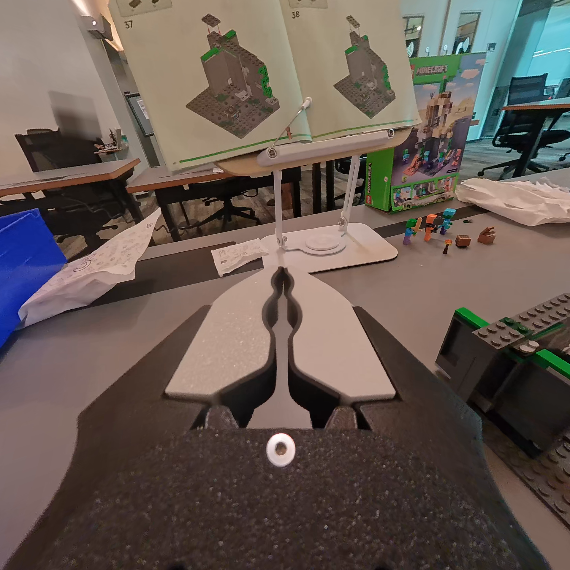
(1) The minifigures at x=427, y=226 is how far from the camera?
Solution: 0.416 m
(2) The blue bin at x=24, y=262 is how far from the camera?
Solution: 0.363 m
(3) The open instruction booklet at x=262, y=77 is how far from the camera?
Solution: 0.283 m
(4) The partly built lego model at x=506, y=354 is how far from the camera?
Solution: 0.155 m
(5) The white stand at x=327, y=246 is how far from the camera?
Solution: 0.422 m
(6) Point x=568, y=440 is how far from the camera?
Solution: 0.168 m
